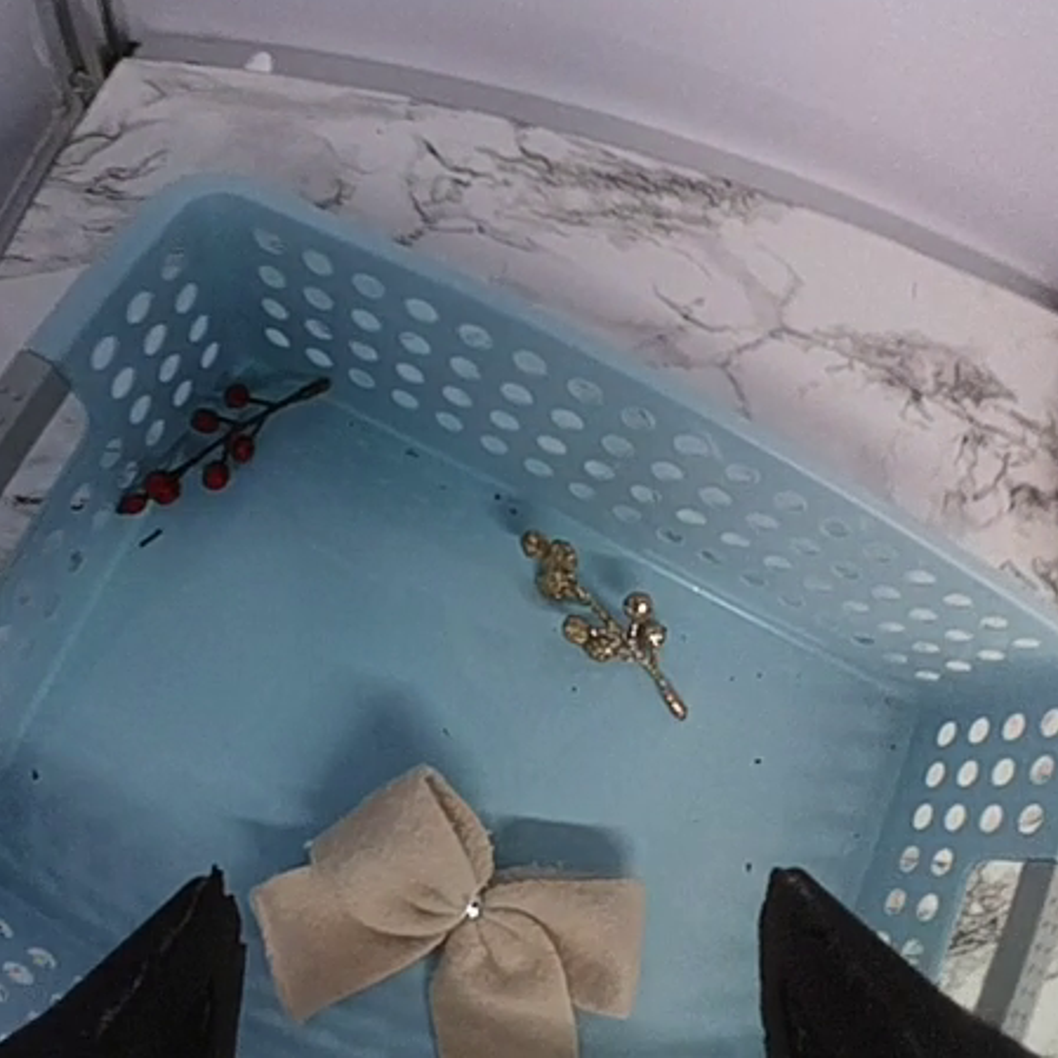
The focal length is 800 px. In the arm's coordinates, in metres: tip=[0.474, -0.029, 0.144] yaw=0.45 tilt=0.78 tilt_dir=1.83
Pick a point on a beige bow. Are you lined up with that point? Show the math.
Beige bow: pixel (394, 882)
Where the gripper would land if lowered vertically: (428, 851)
Error right in the image ≈ -0.009 m
Error up in the image ≈ -0.009 m
Image right, in the arm's axes = (cos(yaw), sin(yaw)) = (cos(0.45), sin(0.45)) = (0.900, 0.435)
Image up, in the arm's axes = (-sin(yaw), cos(yaw)) = (-0.435, 0.900)
Move = error right * image right + error up * image up = -0.009 * (0.900, 0.435) + (-0.009) * (-0.435, 0.900) = (-0.004, -0.012) m
New position = tip + move = (0.474, -0.029) + (-0.004, -0.012) = (0.470, -0.041) m
Distance to move = sqrt((-0.004)^2 + (-0.012)^2) = 0.013 m
Lined up (within 0.02 m)? 0.013 < 0.02, so yes
